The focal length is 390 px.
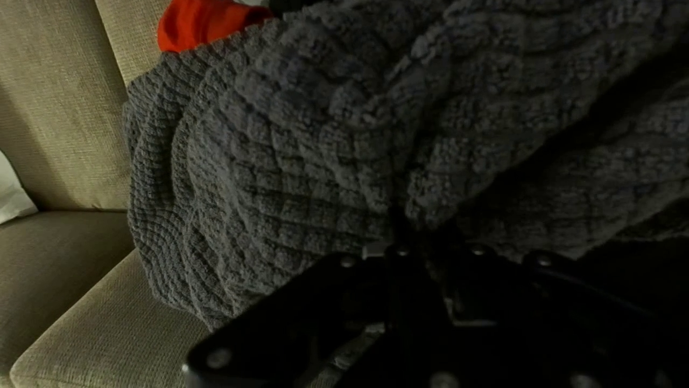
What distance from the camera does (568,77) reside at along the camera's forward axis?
0.419 feet

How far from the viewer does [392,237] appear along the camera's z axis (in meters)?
0.16

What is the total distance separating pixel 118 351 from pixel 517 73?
59.2cm

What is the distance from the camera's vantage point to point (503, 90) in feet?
0.43

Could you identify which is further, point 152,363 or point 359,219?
point 152,363

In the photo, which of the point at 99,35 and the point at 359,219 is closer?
the point at 359,219

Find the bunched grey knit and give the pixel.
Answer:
[302,161]

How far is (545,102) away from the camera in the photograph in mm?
130

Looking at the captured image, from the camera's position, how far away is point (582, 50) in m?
0.12

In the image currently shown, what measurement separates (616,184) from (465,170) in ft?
0.17

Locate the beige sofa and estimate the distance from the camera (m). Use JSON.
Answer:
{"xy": [119, 328], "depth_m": 0.556}

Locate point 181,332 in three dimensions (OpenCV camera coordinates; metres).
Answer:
(-0.220, 0.183, 0.524)

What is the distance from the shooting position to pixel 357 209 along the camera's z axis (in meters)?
0.16

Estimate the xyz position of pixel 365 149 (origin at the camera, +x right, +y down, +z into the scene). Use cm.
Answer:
(0.7, -1.6, 14.0)

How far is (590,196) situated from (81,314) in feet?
2.26

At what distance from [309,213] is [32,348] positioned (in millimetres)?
640

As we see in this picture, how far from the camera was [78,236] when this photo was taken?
31.72 inches

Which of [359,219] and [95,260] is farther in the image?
[95,260]

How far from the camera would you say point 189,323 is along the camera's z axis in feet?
1.74

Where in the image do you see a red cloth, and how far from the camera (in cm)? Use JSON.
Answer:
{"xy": [202, 24], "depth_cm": 38.1}
